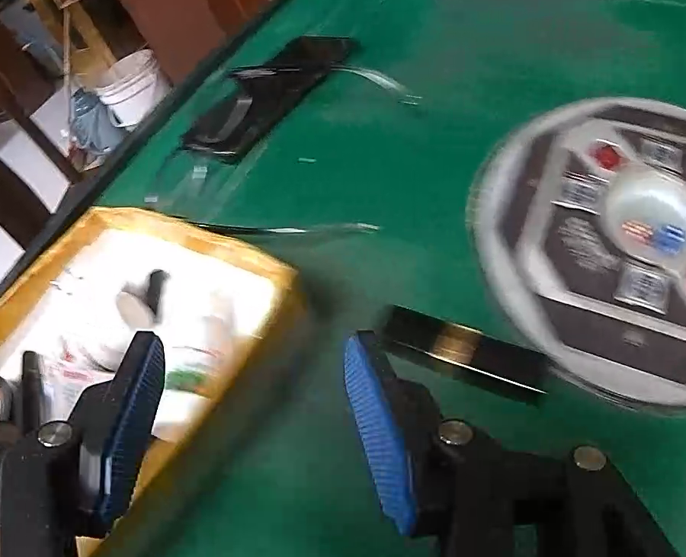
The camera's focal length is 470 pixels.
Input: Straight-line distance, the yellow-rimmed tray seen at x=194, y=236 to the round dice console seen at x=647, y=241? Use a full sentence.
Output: Taking depth into account, the yellow-rimmed tray seen at x=194, y=236 and the round dice console seen at x=647, y=241 are 22.3 centimeters apart.
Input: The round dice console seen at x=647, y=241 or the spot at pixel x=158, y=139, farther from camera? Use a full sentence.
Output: Out of the round dice console seen at x=647, y=241 and the spot at pixel x=158, y=139, the one further from the camera is the spot at pixel x=158, y=139.
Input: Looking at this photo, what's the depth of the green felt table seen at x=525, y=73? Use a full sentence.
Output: The camera sees the green felt table seen at x=525, y=73 at a depth of 28.8 centimeters.
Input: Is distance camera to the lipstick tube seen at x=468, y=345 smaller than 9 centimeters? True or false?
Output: false
